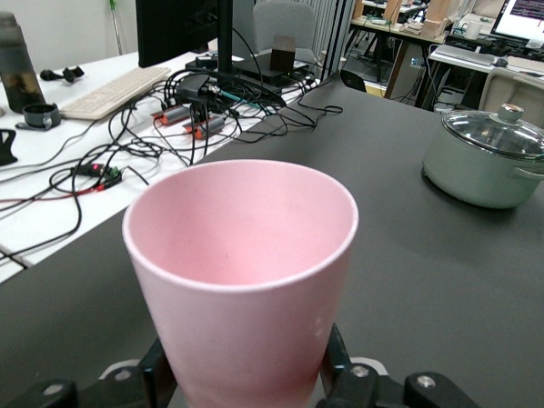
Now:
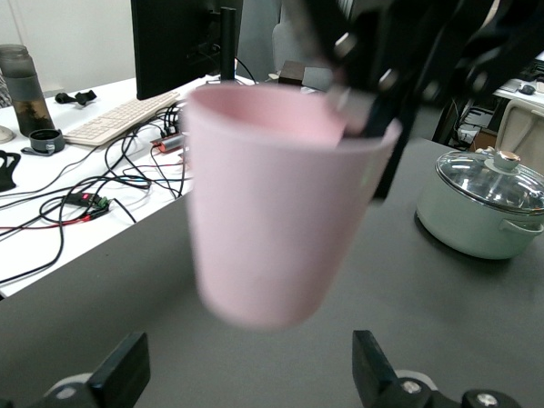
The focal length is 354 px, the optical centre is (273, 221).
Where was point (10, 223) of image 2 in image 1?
[20, 195]
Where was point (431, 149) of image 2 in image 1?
[426, 116]
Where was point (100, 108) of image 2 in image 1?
[90, 85]
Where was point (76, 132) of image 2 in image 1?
[71, 107]
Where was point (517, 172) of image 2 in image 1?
[520, 123]
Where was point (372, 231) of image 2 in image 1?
[384, 189]
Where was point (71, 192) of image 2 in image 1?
[80, 163]
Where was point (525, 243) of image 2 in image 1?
[531, 190]
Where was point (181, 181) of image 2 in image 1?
[191, 150]
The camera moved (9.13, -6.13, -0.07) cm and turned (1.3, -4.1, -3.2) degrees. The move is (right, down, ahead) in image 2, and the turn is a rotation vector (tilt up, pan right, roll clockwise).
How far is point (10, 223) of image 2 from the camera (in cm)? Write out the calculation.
Same point in image 1: (20, 195)
Lens distortion: small
Without the rotation = (20, 195) rotated by (-1.3, 4.1, 3.2) degrees = (58, 191)
Parallax in x = 58 − 10 = 48 px
Pixels from centre = 58 − 273 = -215 px
Depth = (focal length × move right − pixels from centre × move ahead) / parallax = (354 × 9.13 − (-215) × (-0.07)) / 48 = (3232.02 − 15.05) / 48 = 3216.97 / 48 = 67.0 cm
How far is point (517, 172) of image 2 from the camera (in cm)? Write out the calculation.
Same point in image 1: (520, 123)
Lens distortion: small
Without the rotation = (520, 123) rotated by (-1.3, 4.1, 3.2) degrees = (563, 142)
Parallax in x = 563 − 517 = 46 px
Pixels from centre = 563 − 273 = 290 px
Depth = (focal length × move right − pixels from centre × move ahead) / parallax = (354 × 9.13 − 290 × (-0.07)) / 46 = (3232.02 − (-20.3)) / 46 = 3252.32 / 46 = 70.7 cm
